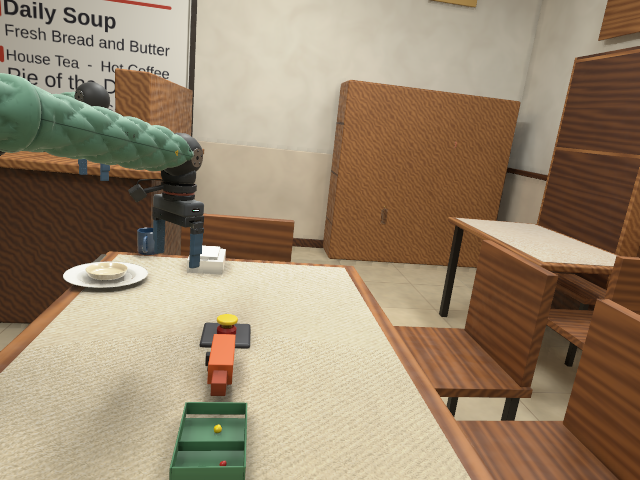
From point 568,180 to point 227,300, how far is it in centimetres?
290.5

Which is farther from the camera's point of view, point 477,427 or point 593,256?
point 593,256

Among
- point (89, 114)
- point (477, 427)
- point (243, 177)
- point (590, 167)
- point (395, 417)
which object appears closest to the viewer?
point (89, 114)

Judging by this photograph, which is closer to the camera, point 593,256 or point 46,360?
point 46,360

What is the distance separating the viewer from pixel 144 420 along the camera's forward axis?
0.798 meters

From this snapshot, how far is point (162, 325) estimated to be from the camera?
1.153 m

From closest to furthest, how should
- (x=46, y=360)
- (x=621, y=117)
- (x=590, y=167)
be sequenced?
1. (x=46, y=360)
2. (x=621, y=117)
3. (x=590, y=167)

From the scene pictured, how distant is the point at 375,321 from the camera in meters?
1.319

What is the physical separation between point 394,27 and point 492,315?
11.551 feet

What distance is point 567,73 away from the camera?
4.096m

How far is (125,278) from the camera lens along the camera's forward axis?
143.1 centimetres

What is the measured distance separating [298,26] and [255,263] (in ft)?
10.906

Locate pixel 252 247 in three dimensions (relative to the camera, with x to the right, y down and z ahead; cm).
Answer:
(-28.0, 3.1, 187.3)

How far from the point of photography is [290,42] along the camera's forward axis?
4.313 m

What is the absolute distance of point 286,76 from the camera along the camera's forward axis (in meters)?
4.388

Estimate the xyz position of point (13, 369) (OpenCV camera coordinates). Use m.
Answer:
(-0.612, 0.259, 0.903)

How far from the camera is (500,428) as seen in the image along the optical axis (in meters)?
1.355

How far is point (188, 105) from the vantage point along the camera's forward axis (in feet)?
12.476

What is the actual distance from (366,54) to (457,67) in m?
0.956

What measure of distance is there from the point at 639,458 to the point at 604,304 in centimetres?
39.4

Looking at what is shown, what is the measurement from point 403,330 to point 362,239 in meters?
2.553

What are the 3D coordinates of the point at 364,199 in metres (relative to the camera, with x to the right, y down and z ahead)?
(0.431, -0.392, 4.373)

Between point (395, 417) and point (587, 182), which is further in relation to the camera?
point (587, 182)
